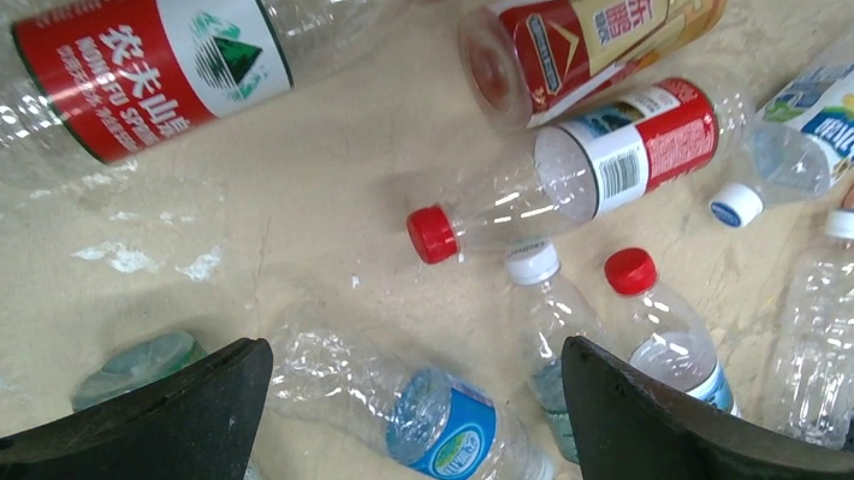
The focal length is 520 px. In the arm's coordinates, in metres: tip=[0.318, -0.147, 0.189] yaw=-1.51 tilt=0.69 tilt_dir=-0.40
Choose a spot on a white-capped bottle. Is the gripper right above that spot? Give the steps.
White-capped bottle: at (555, 316)
Where the gripper would land: (323, 235)
Error right in the picture ≈ 0.135 m
Error up in the picture ≈ -0.051 m
Picture right, in the arm's axes = (cos(yaw), sin(yaw)) = (cos(-1.51), sin(-1.51)) = (0.061, -0.998)
Picture up, in the arm's axes = (-sin(yaw), cos(yaw)) = (0.998, 0.061)
Move = error right × picture right + error up × picture up = 0.135 × (0.061, -0.998) + (-0.051) × (0.998, 0.061) = (-0.043, -0.138) m
Goal = tip + move = (0.318, -0.147) + (-0.043, -0.138) = (0.275, -0.285) m
Distance to move = √((-0.043)² + (-0.138)²) = 0.145 m
Lined up (within 0.02 m)? 0.145 ≥ 0.02, so no
